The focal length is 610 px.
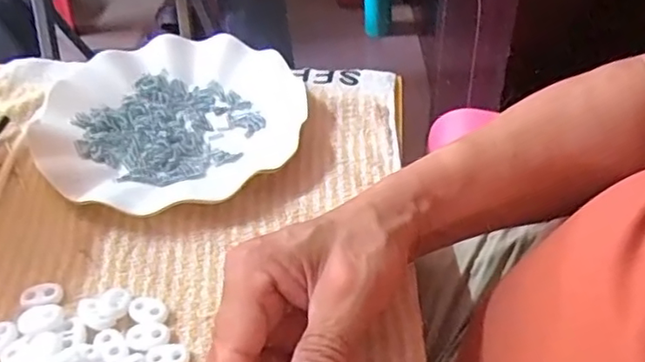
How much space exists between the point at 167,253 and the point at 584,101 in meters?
0.273

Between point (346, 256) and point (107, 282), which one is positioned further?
point (107, 282)

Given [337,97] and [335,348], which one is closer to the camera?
[335,348]

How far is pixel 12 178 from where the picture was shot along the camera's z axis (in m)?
0.430

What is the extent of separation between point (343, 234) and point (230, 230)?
12.8cm

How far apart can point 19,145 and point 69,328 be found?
0.170 metres

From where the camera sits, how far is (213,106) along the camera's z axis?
47.5 cm

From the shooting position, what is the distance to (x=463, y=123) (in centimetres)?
47.0

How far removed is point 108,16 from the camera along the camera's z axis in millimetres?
1605

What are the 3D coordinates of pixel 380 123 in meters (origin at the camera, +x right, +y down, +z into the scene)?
(0.045, -0.043, 0.457)

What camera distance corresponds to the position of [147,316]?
346mm

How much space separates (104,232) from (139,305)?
2.64 inches

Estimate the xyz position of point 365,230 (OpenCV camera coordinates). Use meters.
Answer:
(0.021, 0.023, 0.284)

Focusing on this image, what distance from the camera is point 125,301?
35.0 centimetres

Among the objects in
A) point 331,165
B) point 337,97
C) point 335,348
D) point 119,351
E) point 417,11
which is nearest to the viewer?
point 335,348

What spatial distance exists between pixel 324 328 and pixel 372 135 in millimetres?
214

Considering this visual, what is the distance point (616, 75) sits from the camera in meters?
0.379

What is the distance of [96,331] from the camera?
1.125 feet

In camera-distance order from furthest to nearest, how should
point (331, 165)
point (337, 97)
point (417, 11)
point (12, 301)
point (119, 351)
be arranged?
point (417, 11), point (337, 97), point (331, 165), point (12, 301), point (119, 351)

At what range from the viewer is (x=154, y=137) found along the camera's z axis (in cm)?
44.9

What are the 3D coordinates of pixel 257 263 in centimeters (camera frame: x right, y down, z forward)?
(-2.8, 3.6, 27.1)

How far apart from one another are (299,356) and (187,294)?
12.1cm

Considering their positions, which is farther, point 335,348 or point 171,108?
point 171,108
